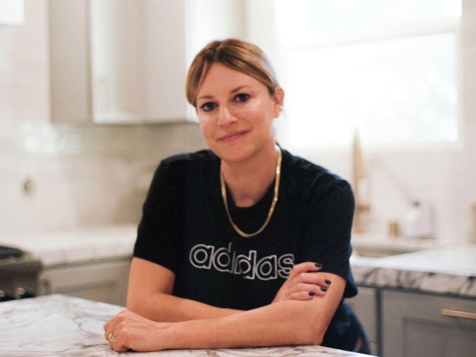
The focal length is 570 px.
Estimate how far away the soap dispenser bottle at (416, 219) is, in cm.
268.0
